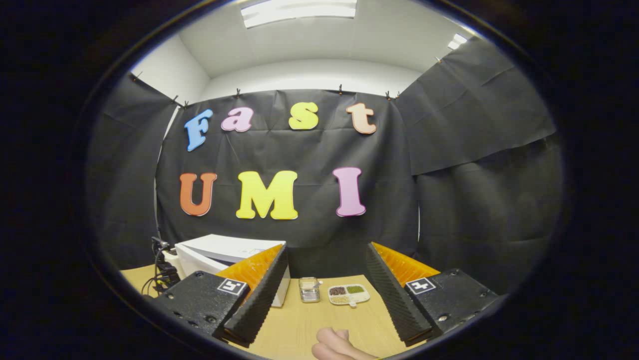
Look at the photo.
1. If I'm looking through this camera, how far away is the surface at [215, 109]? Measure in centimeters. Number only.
89.9
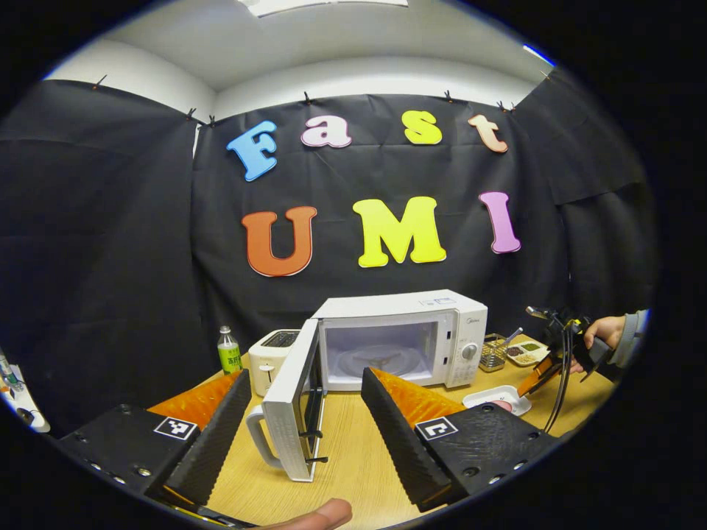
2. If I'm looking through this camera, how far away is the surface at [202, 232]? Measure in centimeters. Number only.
80.4
